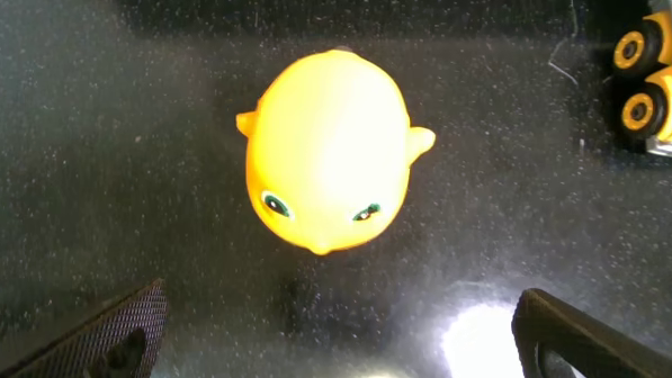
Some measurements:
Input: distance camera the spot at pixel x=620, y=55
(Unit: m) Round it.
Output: 0.25
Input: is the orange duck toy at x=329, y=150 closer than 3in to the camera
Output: no
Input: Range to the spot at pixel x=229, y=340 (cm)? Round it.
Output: 22
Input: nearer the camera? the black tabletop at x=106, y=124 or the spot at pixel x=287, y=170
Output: spot at pixel x=287, y=170
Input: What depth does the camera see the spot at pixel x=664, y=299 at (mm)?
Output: 227
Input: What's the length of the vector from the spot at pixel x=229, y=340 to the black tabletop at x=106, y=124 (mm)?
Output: 171
